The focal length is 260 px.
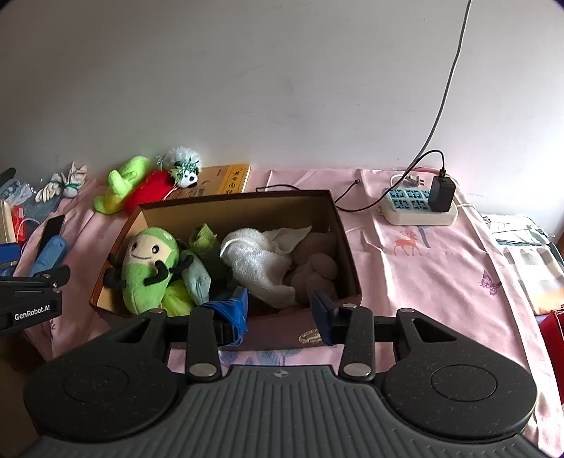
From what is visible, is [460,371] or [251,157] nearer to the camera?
[460,371]

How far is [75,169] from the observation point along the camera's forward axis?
653mm

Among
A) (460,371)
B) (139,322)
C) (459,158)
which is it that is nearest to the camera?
(460,371)

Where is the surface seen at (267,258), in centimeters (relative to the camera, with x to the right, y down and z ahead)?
(-1.9, 3.7, 33.5)

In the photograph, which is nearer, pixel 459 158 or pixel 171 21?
pixel 171 21

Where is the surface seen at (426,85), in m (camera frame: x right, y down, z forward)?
(0.351, -0.350, 0.498)

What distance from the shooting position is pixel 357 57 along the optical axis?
478 millimetres

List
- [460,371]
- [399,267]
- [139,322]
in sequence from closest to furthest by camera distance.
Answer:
[460,371] → [139,322] → [399,267]

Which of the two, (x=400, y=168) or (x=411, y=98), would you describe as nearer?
(x=411, y=98)

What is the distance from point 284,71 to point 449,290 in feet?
1.79

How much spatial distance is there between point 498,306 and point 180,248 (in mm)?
545

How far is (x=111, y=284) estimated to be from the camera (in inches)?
10.98

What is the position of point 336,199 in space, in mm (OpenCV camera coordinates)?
(118, -65, 562)

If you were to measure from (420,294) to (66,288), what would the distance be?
657mm

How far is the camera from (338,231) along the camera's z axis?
1.156ft

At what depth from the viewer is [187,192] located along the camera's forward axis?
59.5 cm

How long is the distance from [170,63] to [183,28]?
95 mm

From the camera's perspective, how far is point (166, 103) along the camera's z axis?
55.6cm

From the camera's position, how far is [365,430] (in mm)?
37

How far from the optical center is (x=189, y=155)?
603 mm

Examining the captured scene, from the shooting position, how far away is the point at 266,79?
52.5cm

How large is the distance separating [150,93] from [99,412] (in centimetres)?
69.3

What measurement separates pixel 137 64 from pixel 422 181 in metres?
0.77
